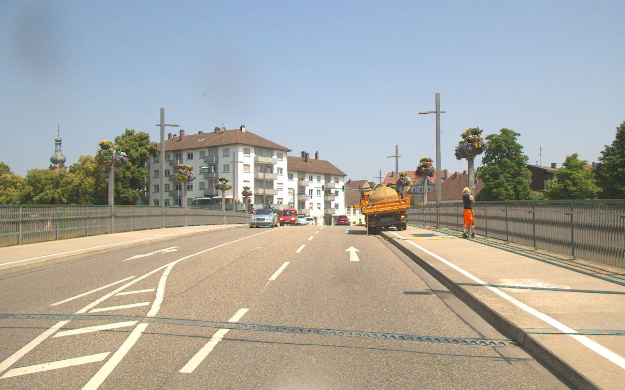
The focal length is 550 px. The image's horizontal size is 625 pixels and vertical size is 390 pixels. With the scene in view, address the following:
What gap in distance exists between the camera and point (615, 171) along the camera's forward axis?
236 feet

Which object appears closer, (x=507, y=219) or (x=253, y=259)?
(x=253, y=259)

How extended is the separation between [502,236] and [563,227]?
499cm

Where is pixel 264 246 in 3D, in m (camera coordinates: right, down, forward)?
(-1.67, 1.71, 19.20)

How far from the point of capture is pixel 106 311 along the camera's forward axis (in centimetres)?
779

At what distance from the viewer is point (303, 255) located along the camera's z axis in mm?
15964

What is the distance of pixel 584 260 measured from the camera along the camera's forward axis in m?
12.1

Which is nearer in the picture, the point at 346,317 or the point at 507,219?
the point at 346,317

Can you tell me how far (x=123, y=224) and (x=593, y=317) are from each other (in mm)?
24553

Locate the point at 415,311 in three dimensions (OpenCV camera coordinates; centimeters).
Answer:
(149, 159, 789)

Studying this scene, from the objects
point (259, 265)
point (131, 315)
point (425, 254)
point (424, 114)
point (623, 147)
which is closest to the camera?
point (131, 315)

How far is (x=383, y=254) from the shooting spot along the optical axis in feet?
54.7

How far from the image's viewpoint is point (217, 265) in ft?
44.0

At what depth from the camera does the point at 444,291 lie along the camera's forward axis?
31.6 ft

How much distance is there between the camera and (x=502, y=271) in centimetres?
1086

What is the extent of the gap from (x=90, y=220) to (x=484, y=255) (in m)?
17.1

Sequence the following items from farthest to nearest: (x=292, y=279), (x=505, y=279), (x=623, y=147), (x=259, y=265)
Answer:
(x=623, y=147), (x=259, y=265), (x=292, y=279), (x=505, y=279)

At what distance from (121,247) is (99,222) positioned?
6.57 meters

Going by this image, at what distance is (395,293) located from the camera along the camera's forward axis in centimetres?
933

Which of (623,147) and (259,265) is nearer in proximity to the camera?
(259,265)

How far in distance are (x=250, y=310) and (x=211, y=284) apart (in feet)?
8.51

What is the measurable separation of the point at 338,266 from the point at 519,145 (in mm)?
65674

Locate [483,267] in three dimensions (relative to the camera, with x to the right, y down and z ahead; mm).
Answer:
(3640, 1462, 11686)
